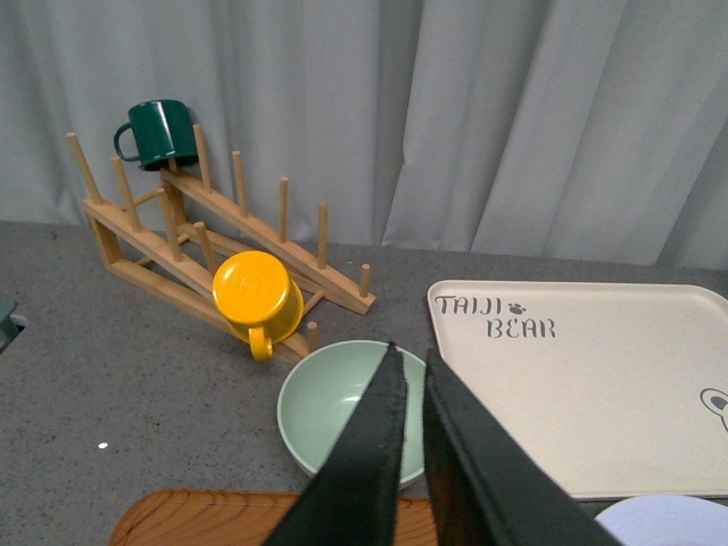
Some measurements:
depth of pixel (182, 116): 54.0 cm
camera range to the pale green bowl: 39.3 cm
